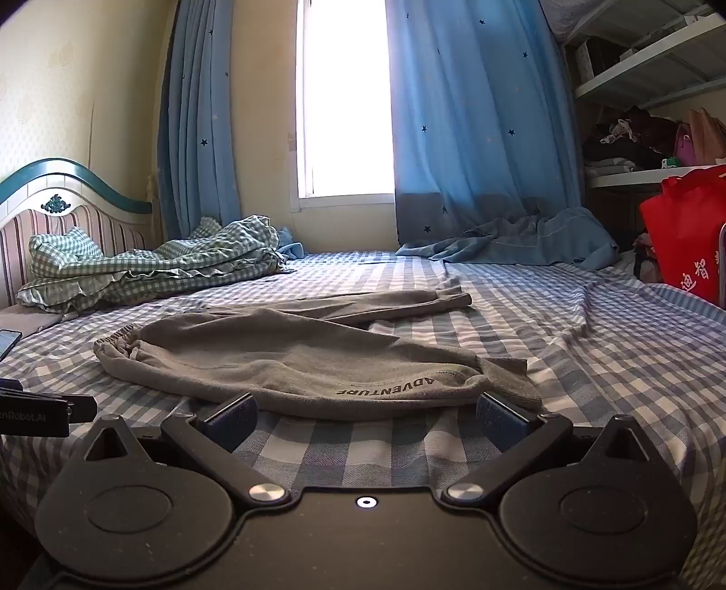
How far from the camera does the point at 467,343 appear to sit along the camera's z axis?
44.5 centimetres

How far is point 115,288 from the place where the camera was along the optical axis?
0.74 m

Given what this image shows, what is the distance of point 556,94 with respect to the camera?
118.6 centimetres

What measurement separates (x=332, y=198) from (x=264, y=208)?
13.85 inches

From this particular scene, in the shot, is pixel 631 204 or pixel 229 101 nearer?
pixel 631 204

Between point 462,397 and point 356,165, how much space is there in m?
1.53

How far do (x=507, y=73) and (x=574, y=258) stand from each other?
3.256 ft

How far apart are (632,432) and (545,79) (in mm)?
1809

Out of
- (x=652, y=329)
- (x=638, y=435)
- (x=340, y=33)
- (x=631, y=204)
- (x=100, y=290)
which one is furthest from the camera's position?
(x=340, y=33)

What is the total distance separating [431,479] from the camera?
19.4 cm

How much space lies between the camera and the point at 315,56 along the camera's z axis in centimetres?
141.1

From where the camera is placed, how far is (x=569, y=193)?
1306 mm

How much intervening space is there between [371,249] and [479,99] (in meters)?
0.94

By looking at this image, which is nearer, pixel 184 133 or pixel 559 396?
pixel 559 396

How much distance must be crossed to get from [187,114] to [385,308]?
159.2 cm

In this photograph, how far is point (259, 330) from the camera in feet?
1.45

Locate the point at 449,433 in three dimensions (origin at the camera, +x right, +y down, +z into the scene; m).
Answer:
(0.062, 0.091, 0.243)

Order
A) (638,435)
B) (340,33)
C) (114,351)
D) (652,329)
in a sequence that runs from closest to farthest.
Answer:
1. (638,435)
2. (114,351)
3. (652,329)
4. (340,33)

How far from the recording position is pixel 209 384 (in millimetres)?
299

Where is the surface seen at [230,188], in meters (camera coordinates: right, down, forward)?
(-0.695, -0.635, 1.541)

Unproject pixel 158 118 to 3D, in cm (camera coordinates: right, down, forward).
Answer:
(-117.5, -109.4, 139.8)

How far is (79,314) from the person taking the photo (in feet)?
2.25
